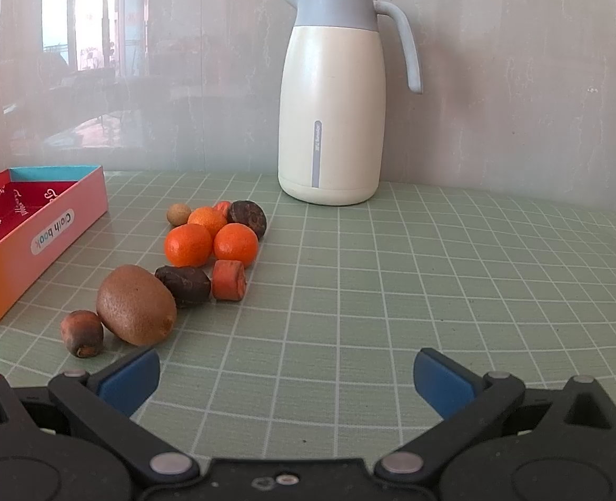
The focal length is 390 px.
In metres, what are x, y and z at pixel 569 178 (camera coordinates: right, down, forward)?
(0.432, -0.119, 0.535)

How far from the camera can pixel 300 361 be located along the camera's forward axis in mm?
247

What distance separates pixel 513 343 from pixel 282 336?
0.575 ft

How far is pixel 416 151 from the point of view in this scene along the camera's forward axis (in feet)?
1.810

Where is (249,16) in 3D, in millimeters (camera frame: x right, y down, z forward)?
(-79, -331, 480)

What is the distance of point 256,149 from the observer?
572mm

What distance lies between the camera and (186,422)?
0.647 feet

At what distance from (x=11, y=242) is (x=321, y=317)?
26.4 cm

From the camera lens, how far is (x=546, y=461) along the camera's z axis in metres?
0.051

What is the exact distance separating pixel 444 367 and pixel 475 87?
51.2cm

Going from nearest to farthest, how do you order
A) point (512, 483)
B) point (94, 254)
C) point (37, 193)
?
point (512, 483), point (94, 254), point (37, 193)

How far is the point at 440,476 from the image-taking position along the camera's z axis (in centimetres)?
5.5

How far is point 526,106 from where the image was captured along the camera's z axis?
0.497 meters

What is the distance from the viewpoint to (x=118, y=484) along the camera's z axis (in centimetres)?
4.6

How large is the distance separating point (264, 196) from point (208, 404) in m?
0.317

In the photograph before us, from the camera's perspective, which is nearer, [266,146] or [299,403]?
[299,403]

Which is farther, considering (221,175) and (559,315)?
(221,175)

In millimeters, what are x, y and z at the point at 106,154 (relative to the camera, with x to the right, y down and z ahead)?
(-340, -166, 592)

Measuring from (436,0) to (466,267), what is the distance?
0.372 metres

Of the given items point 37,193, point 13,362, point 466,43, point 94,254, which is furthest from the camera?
point 466,43

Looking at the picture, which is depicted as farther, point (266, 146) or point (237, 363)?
point (266, 146)

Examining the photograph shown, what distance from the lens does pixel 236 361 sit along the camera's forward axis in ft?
0.799

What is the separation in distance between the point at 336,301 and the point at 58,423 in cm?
25.0
